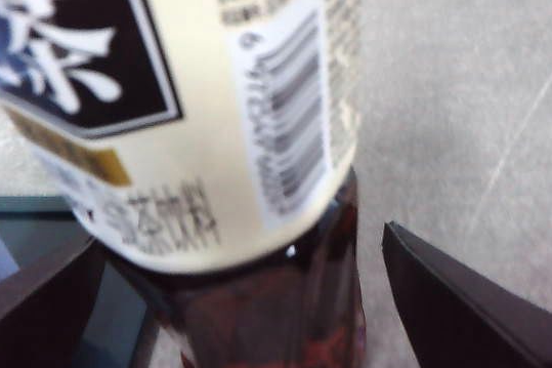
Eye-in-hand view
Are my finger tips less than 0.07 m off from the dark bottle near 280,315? yes
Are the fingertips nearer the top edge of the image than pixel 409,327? yes
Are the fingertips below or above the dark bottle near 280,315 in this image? above
